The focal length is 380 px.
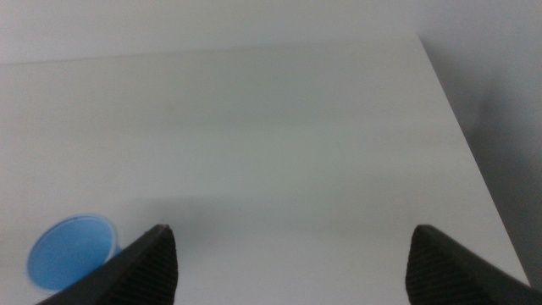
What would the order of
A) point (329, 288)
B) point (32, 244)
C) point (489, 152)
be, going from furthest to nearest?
point (489, 152)
point (32, 244)
point (329, 288)

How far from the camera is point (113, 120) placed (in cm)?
54.1

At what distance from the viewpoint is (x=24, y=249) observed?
398mm

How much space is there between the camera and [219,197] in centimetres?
42.8

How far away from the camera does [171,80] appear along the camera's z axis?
0.601 metres

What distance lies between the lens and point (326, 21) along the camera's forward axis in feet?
1.967

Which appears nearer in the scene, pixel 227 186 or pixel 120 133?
pixel 227 186

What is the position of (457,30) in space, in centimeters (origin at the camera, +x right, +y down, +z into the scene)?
(30.6, -19.8, 61.3)

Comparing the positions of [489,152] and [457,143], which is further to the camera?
[489,152]

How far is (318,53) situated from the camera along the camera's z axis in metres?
0.625

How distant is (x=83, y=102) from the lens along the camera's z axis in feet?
1.894

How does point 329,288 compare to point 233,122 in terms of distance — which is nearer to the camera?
point 329,288

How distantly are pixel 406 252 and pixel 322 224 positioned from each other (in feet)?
0.272

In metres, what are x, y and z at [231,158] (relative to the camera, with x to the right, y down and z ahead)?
(-0.042, 0.004, 0.472)

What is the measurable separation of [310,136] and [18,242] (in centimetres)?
34.8

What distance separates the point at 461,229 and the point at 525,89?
1.023 ft

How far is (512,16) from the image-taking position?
57.5 cm

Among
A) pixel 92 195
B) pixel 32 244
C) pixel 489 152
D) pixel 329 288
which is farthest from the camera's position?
pixel 489 152

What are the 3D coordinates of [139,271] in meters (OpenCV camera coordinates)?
(-0.030, 0.028, 0.091)

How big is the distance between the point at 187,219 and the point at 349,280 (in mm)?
176

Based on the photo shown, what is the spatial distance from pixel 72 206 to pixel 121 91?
220mm

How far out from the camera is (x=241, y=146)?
485mm

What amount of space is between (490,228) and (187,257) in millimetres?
298
